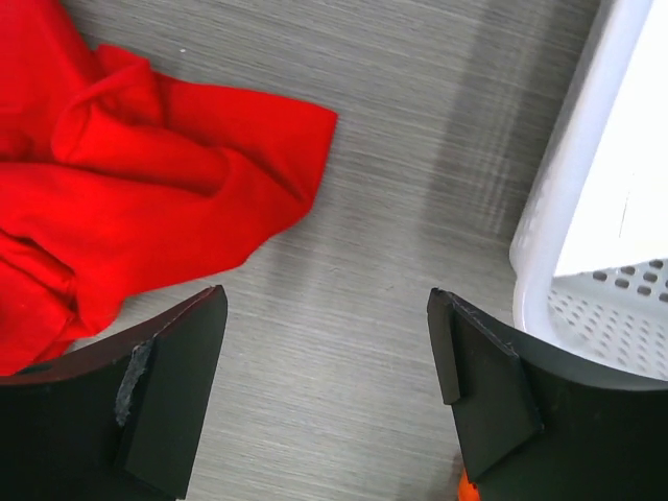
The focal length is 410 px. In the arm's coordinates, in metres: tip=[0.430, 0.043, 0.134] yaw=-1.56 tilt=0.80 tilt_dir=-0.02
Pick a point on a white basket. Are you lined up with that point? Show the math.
White basket: pixel (606, 315)
Where the gripper would land, going straight down: (326, 264)
Offset right in the picture ≈ 0.166 m
Offset up in the picture ≈ -0.027 m
Picture right, in the arm's axes = (cos(yaw), sin(yaw)) = (cos(-1.56), sin(-1.56)) = (0.011, -1.000)
Picture up, in the arm's axes = (-sin(yaw), cos(yaw)) = (1.000, 0.011)
Move = offset right · picture right + offset up · picture up = 0.166 · (0.011, -1.000) + (-0.027) · (1.000, 0.011) = (-0.025, -0.166) m
New position = tip + move = (0.430, 0.043) + (-0.025, -0.166) = (0.405, -0.123) m
Distance to move = √((-0.025)² + (-0.166)²) = 0.168 m
Lined up (within 0.02 m)? 0.168 ≥ 0.02, so no
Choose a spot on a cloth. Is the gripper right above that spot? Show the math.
Cloth: pixel (147, 180)
Where the gripper would land, going straight down: (326, 264)
Offset right in the picture ≈ -0.098 m
Offset up in the picture ≈ 0.050 m
Picture right, in the arm's axes = (cos(yaw), sin(yaw)) = (cos(-1.56), sin(-1.56)) = (0.011, -1.000)
Picture up, in the arm's axes = (-sin(yaw), cos(yaw)) = (1.000, 0.011)
Move = offset right · picture right + offset up · picture up = -0.098 · (0.011, -1.000) + 0.050 · (1.000, 0.011) = (0.049, 0.099) m
New position = tip + move = (0.430, 0.043) + (0.049, 0.099) = (0.479, 0.142) m
Distance to move = √(0.049² + 0.099²) = 0.110 m
Lined up (within 0.02 m)? 0.110 ≥ 0.02, so no
